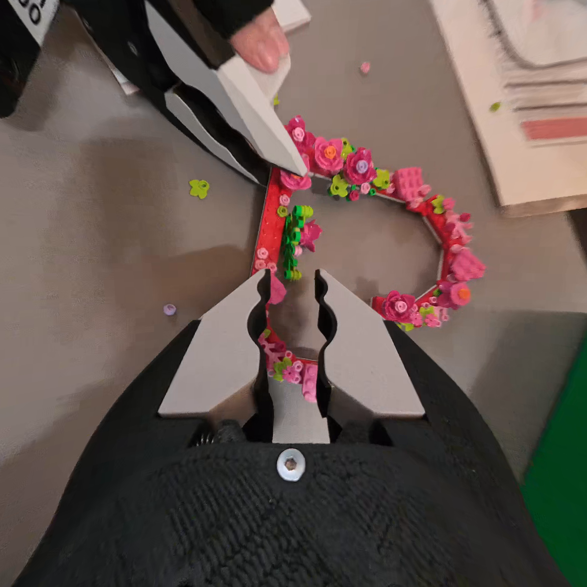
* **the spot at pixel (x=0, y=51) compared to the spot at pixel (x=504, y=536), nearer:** spot at pixel (x=504, y=536)
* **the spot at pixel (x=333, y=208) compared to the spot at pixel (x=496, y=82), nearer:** spot at pixel (x=333, y=208)
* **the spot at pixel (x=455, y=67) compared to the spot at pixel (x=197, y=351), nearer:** spot at pixel (x=197, y=351)
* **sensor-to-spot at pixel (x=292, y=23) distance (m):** 0.211
